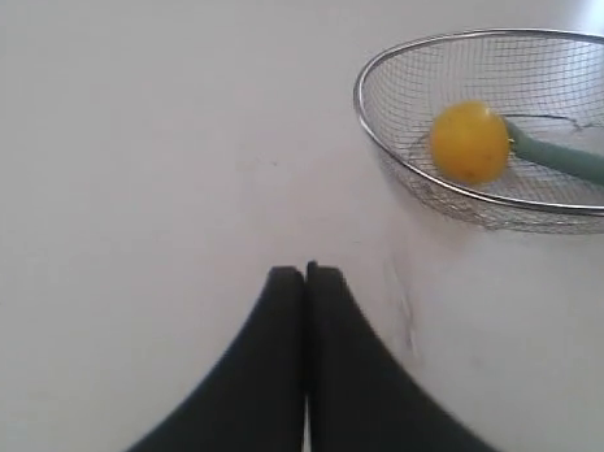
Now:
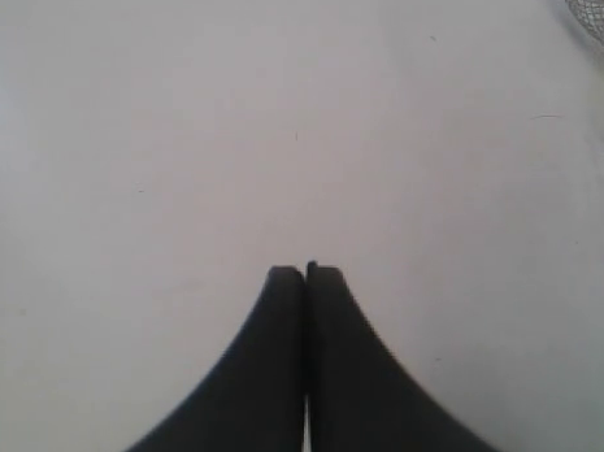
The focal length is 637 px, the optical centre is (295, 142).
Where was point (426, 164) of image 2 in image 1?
[261, 288]
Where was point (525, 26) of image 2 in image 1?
[349, 162]
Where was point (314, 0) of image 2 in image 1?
[179, 126]
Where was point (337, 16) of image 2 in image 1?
[197, 143]
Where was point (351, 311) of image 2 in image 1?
on the gripper
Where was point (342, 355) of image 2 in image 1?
on the gripper
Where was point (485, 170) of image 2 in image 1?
hidden
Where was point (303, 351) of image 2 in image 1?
on the gripper
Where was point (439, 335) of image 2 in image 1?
hidden
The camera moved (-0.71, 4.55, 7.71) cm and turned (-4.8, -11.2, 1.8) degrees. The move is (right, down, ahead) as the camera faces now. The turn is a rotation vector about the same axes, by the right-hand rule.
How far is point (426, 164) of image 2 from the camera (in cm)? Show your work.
In image 1: (261, 288)
Lens distortion: small
Without the rotation = (261, 288) rotated by (4.8, 11.2, -1.8) degrees = (390, 233)
Parallax in y = 233 - 164 = 69 px
Pixels from centre = 233 - 142 = 91 px
Depth = (focal length × move down - pixels from centre × move ahead) / parallax = (637 × 4.55 - 91 × 7.71) / 69 = (2898.35 - 701.61) / 69 = 2196.74 / 69 = 31.8 cm
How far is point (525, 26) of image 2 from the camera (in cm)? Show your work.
In image 1: (349, 162)
Lens distortion: small
Without the rotation = (349, 162) rotated by (4.8, 11.2, -1.8) degrees = (478, 104)
Parallax in y = 104 - 26 = 78 px
Pixels from centre = 104 - 142 = -38 px
Depth = (focal length × move down - pixels from centre × move ahead) / parallax = (637 × 4.55 - (-38) × 7.71) / 78 = (2898.35 - (-292.98)) / 78 = 3191.33 / 78 = 40.9 cm
